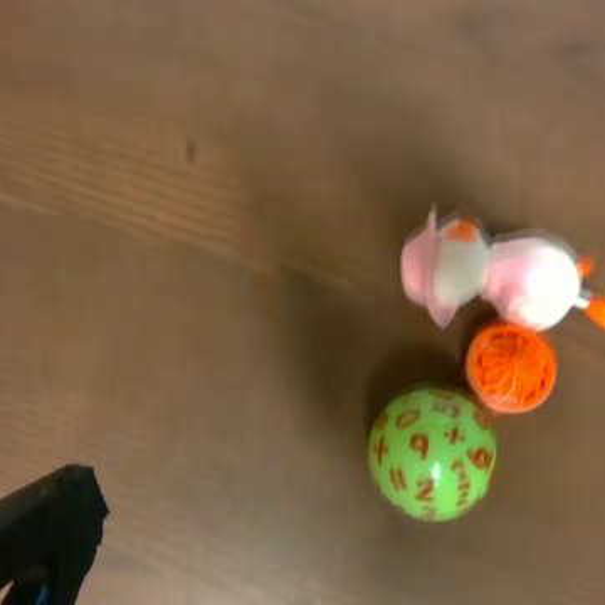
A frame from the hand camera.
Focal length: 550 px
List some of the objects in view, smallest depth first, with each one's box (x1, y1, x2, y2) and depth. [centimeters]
1. green ball with numbers: [368, 387, 496, 521], 25.5 cm
2. orange plastic bottle cap: [466, 323, 558, 413], 31.4 cm

